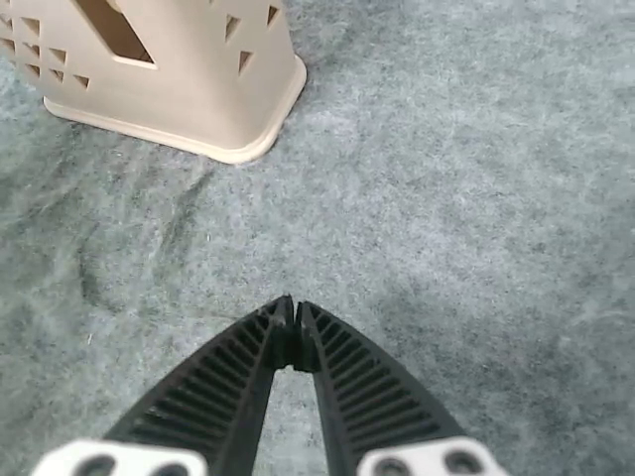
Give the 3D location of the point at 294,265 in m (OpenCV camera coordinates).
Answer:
(-0.014, 0.011, 0.189)

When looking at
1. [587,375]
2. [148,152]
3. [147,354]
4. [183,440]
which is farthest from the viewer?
[148,152]

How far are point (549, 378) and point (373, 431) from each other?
0.10 m

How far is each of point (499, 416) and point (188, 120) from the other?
0.17 metres

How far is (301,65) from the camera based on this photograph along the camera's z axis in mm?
227

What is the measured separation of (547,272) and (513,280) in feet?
0.04

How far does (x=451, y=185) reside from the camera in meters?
0.19

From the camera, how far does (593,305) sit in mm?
163

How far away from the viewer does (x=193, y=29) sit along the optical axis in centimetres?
15.4

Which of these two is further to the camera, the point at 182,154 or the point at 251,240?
the point at 182,154

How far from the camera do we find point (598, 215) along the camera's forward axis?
178 mm

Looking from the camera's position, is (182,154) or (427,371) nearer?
(427,371)

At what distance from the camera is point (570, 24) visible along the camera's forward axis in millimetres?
221

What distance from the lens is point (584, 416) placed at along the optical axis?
148 mm

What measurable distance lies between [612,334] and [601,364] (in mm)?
12

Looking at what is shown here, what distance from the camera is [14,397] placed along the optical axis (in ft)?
0.59

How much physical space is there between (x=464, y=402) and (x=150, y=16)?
0.552 feet

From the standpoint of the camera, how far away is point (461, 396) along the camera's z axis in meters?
0.16

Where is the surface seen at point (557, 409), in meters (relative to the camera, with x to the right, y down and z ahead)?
(0.077, 0.057, 0.151)

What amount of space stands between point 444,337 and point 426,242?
0.04 metres

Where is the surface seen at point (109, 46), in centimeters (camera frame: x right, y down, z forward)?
(-8.5, -7.5, 17.4)

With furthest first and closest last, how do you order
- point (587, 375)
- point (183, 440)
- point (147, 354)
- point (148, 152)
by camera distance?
point (148, 152)
point (147, 354)
point (587, 375)
point (183, 440)
